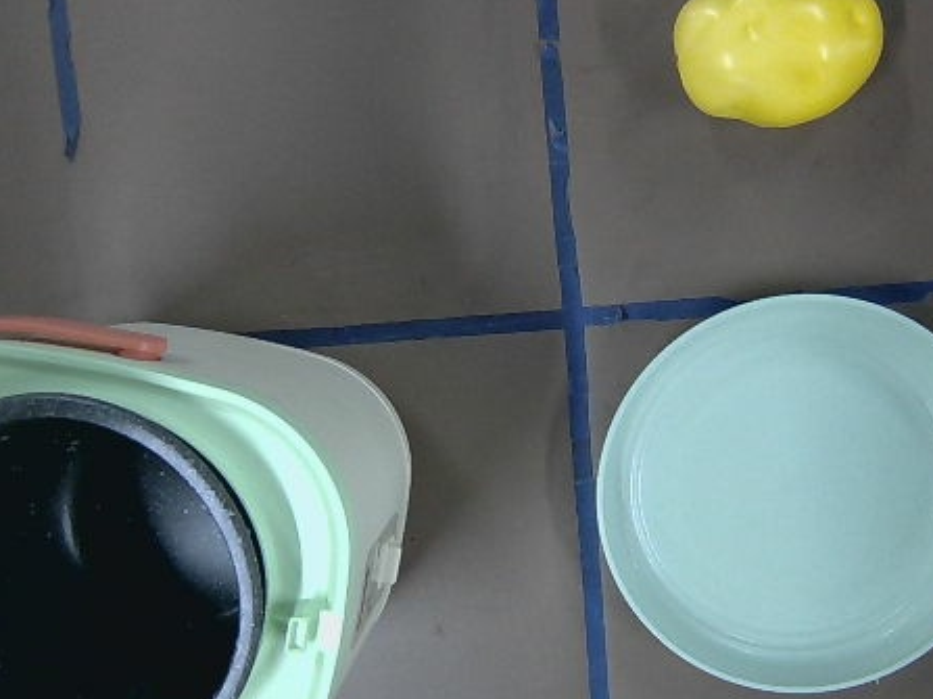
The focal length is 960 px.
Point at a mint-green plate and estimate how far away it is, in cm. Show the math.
Location: (804, 470)
Edges: (804, 295), (804, 691)
Span in the image = 691 − 295 = 396 px
Real span ≈ 20.4 cm
Depth = focal length × real span / span in the image = 960 × 20.4 / 396 = 49.5 cm
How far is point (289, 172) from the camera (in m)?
0.488
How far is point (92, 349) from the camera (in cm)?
35.3
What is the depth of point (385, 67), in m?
0.479
